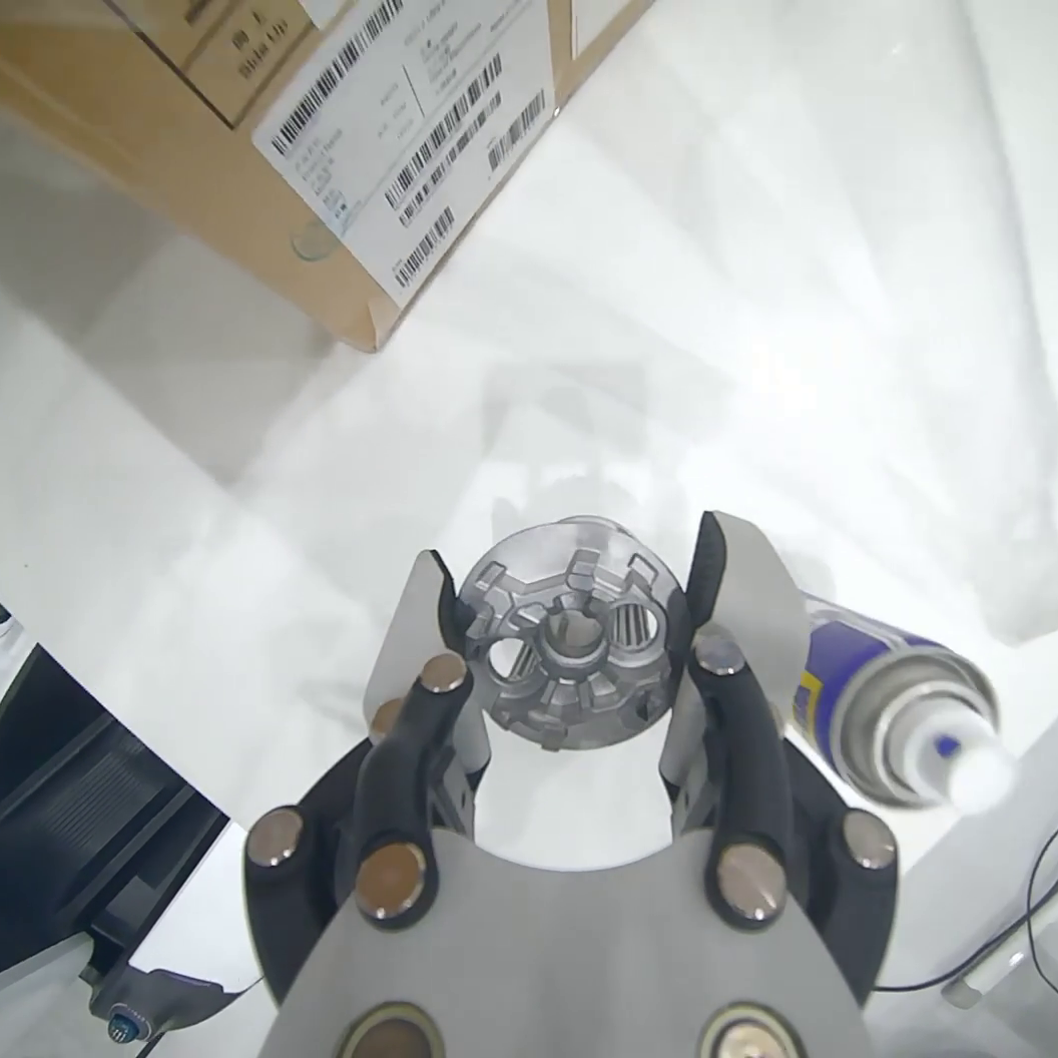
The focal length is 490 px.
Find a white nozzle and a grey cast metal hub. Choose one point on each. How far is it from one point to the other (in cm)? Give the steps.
White nozzle: pixel (944, 747), depth ≈ 10.1 cm
Grey cast metal hub: pixel (565, 637), depth ≈ 10.3 cm
Offset in the image plane ≈ 8.5 cm
Depth offset = 10.3 - 10.1 = 0.2 cm
Total distance = √(offset in the image plane² + depth offset²) = √(8.5² + 0.2²) = 8.5 cm
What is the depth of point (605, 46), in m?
0.181
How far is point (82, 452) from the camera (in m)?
0.210
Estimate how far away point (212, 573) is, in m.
0.215
